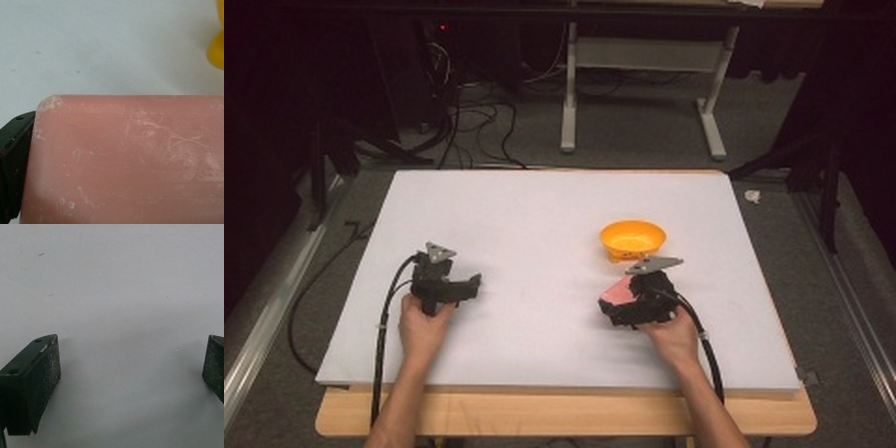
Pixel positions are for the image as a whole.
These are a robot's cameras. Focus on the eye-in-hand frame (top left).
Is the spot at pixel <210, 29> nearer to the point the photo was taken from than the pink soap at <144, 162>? No
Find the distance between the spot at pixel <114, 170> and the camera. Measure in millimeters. Around 66 mm.
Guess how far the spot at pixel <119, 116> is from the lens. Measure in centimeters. Looks like 7.3 cm.
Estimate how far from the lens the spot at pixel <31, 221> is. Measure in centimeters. Looks like 6.1 cm.
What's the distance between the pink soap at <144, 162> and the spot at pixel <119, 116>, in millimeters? ~17 mm
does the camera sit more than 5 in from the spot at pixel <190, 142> No
